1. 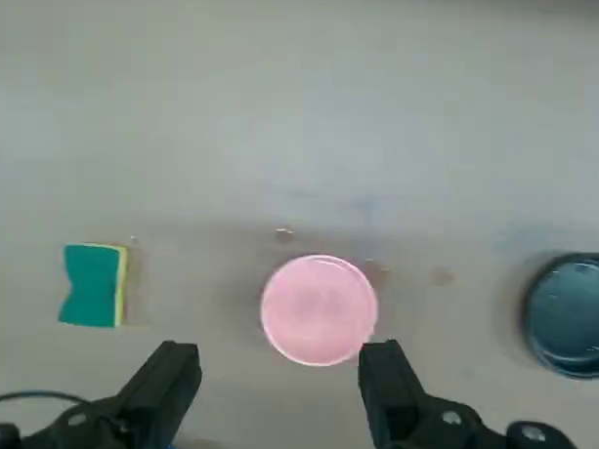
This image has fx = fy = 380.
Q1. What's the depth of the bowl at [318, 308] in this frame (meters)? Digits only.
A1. 0.475

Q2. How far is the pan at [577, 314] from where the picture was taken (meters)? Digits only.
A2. 0.489

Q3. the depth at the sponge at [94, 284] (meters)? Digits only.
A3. 0.476

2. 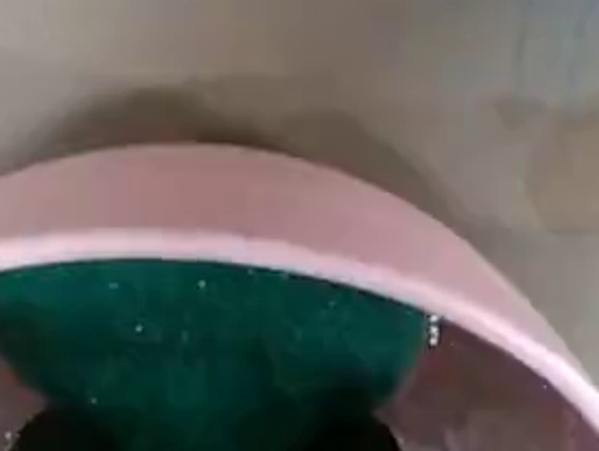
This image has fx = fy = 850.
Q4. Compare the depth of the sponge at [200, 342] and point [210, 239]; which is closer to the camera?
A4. point [210, 239]

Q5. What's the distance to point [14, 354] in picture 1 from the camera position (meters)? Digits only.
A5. 0.511

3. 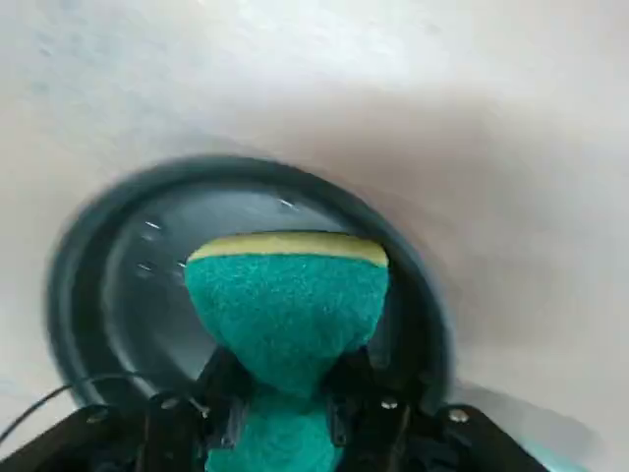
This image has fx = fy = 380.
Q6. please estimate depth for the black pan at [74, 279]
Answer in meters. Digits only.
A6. 0.156

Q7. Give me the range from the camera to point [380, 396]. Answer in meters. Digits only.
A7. 0.104

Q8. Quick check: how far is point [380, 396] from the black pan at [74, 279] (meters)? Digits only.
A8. 0.132

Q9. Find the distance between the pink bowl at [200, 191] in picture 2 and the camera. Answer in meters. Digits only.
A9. 0.099

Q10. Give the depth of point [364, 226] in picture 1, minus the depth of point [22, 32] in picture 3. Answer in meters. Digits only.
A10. 0.342

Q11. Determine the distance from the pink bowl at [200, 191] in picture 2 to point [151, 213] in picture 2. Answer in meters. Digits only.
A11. 0.009

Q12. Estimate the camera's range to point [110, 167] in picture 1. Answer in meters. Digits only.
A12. 0.485

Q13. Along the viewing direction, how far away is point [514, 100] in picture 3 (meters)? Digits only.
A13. 0.128

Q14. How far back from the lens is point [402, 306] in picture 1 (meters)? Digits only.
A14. 0.495

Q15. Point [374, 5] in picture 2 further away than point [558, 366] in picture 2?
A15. Yep.

